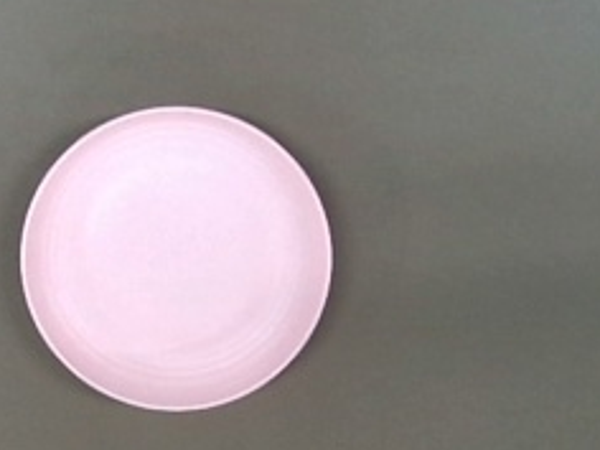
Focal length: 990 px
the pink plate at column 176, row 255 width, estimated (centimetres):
20.4
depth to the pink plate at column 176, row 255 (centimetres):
66.1
